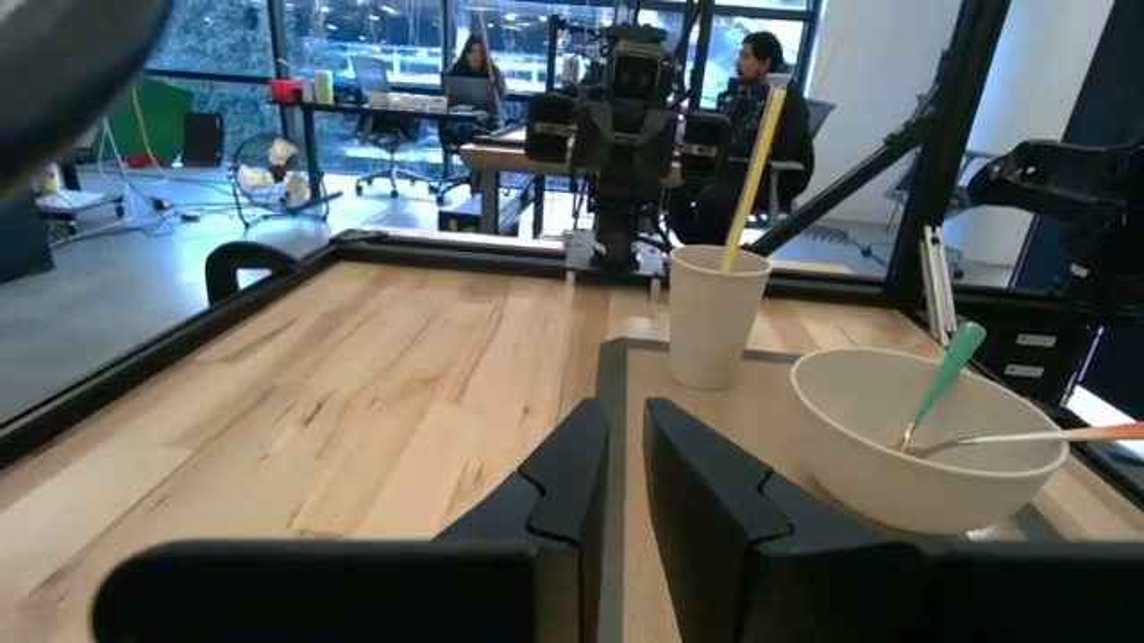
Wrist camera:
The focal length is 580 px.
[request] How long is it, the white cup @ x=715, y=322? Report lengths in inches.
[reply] 5.1in end to end.
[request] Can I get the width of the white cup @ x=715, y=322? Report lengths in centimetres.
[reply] roughly 7.1cm
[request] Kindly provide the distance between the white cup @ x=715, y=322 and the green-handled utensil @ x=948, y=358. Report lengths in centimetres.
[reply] It's about 16.9cm.
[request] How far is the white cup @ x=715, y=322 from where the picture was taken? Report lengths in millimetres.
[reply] The depth is 487mm.
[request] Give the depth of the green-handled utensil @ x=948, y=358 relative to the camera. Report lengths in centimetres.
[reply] 40.7cm or so.
